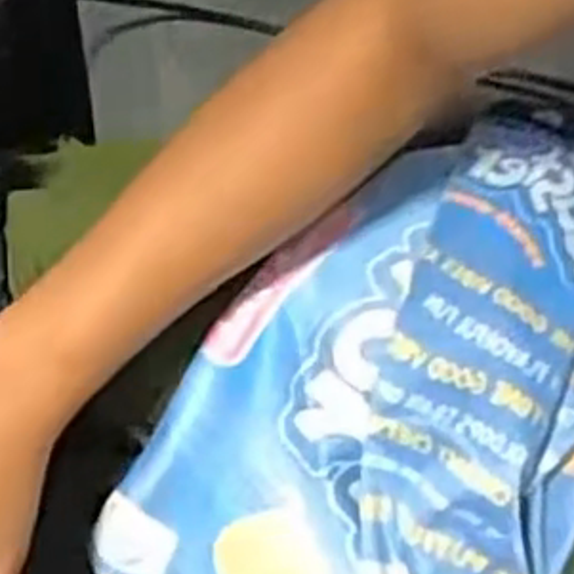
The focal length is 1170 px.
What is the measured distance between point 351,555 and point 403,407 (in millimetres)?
63

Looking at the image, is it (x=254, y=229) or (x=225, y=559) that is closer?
(x=254, y=229)

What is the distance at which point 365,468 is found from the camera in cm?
49.2

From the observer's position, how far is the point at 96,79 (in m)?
0.705

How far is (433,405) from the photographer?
48.3cm

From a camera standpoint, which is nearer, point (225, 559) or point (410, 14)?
point (410, 14)

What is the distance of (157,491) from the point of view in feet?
1.657

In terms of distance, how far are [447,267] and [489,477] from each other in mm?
93

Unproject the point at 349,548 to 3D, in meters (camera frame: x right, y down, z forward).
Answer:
(0.024, 0.104, 0.489)

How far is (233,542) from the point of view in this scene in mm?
505

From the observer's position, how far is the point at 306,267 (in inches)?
20.27

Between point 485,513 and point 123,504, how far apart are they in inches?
5.85

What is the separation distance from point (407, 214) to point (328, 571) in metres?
0.158

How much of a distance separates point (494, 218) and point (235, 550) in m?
0.181

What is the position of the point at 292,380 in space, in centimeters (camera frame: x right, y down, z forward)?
(0.2, 3.9, 50.0)

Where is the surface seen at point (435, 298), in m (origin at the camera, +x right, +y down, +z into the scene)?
(0.061, 0.004, 0.503)

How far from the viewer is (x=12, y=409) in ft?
1.477

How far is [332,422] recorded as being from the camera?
493 millimetres

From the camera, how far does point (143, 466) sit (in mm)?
507

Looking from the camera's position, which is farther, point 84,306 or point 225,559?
point 225,559
